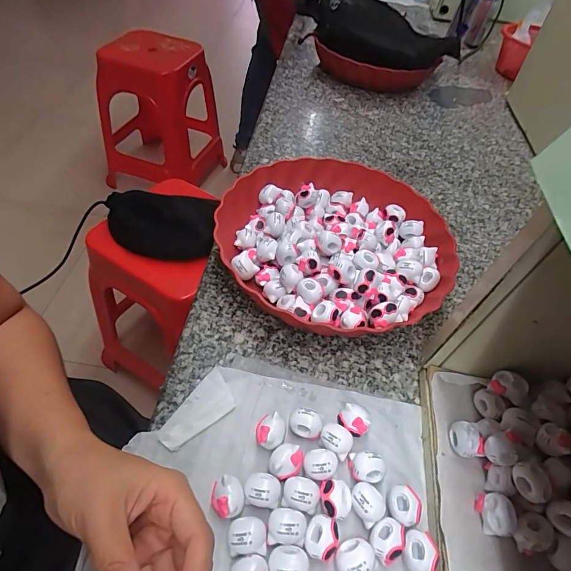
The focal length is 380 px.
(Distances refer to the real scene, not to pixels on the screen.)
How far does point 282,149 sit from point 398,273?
0.308 meters

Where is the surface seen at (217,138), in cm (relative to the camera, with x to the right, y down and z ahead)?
(-35.5, -76.6, 199.2)

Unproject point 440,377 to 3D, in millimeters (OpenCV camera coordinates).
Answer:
(130, 77, 320)

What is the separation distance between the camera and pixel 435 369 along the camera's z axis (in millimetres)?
329

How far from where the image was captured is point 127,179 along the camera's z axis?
1678 mm

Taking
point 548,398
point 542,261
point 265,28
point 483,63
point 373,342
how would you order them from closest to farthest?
point 542,261
point 548,398
point 373,342
point 483,63
point 265,28

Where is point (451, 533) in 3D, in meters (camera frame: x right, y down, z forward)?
(0.112, 0.168, 0.254)

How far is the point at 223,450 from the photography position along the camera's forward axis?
0.288 meters

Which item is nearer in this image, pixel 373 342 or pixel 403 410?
pixel 403 410

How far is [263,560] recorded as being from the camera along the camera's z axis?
0.235 meters

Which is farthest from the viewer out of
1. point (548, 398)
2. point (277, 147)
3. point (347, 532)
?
point (277, 147)

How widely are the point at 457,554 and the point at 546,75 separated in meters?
0.873

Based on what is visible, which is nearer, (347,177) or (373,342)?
(373,342)

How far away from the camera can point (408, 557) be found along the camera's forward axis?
24.5cm

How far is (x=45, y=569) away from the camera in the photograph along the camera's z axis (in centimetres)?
26.7

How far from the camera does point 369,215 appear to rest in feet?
1.522

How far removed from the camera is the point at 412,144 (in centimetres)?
62.1

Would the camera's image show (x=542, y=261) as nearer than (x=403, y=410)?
Yes

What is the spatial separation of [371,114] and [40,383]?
2.113ft

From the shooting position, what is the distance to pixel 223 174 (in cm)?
202.8

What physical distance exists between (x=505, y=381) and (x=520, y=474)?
69 mm

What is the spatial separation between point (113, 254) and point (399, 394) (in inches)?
24.87

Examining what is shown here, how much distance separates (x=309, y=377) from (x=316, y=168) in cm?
26.8
